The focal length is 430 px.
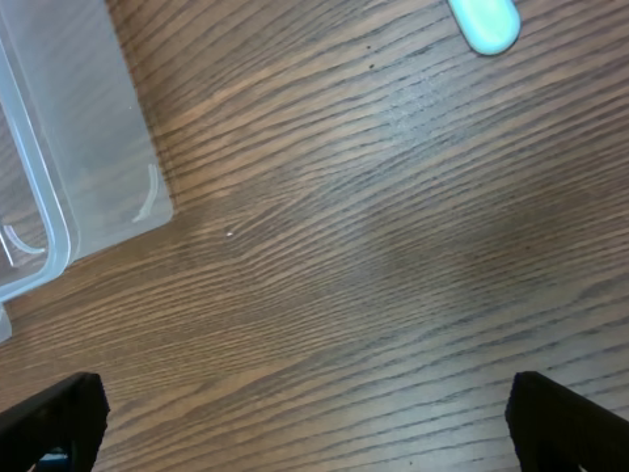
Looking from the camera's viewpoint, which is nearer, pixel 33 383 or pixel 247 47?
pixel 247 47

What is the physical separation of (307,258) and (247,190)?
5.3 centimetres

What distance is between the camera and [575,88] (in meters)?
0.190

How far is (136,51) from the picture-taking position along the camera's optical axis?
25.3cm

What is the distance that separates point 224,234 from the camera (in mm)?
258

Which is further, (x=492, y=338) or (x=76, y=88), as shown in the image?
(x=76, y=88)

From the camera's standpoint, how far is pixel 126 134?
0.267m

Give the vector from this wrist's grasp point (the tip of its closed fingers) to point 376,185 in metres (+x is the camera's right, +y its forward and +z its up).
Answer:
(0.036, 0.130, 0.061)

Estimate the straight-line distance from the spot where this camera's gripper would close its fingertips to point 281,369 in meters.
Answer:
0.177

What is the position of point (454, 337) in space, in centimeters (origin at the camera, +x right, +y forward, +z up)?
(7.4, 22.8, -5.4)

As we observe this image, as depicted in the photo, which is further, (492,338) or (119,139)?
(119,139)

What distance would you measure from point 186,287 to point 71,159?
120 millimetres

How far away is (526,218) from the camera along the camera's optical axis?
0.206 meters

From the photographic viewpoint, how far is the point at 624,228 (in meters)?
0.195

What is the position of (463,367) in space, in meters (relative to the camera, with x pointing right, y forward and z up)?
(0.079, 0.229, -0.070)

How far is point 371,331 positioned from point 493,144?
11.6 centimetres

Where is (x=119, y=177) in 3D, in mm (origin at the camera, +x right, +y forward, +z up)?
(-128, 274, 38)

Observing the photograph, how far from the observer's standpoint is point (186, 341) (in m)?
0.283

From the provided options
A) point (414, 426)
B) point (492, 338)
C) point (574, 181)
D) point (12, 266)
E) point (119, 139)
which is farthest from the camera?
point (12, 266)

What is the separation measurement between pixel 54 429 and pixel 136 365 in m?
0.246

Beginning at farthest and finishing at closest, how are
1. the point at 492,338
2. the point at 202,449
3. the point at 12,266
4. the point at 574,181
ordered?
the point at 12,266 > the point at 202,449 > the point at 492,338 > the point at 574,181

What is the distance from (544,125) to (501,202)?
0.039 m

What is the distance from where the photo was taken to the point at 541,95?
0.195 meters

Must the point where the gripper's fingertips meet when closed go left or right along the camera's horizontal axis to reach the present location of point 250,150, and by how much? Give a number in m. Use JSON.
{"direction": "left", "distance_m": 0.033}

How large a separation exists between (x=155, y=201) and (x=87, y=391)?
19.8 cm

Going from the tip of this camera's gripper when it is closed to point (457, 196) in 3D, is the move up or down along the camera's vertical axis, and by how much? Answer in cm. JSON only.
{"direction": "up", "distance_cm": 5.4}

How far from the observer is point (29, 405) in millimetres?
73
